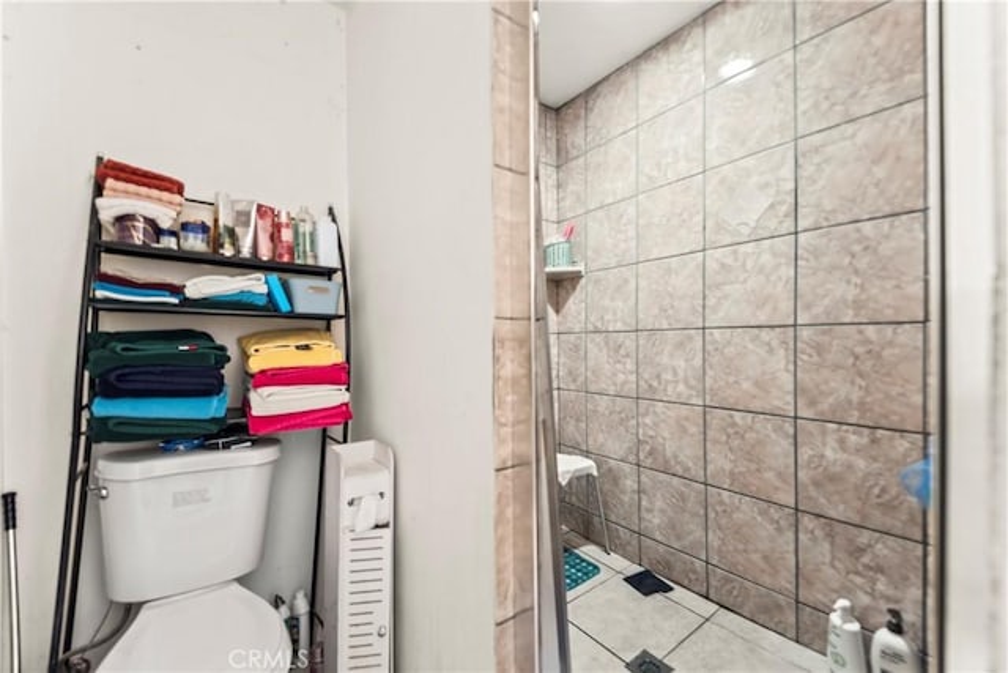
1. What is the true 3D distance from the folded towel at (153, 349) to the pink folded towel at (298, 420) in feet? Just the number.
1.2
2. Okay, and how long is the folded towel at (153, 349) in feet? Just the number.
1.0
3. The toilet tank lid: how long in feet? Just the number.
1.4
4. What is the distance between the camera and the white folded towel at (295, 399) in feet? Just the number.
4.1
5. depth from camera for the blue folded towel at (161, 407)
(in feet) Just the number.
3.7
